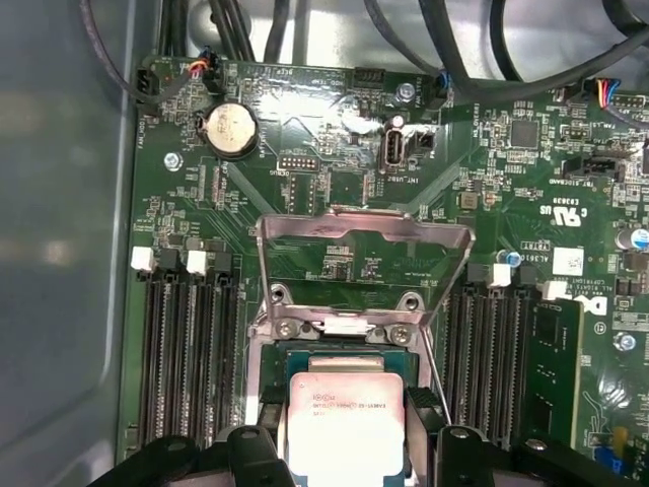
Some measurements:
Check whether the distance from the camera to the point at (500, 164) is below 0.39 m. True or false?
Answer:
True
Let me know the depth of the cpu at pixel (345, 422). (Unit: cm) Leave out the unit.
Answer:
14.6
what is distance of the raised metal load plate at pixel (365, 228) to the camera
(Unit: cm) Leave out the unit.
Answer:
16.5
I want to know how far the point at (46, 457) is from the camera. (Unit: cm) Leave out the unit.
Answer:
12.5
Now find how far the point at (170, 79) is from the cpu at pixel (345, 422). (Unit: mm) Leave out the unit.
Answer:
154
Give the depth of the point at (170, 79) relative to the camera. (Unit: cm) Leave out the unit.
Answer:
16.7
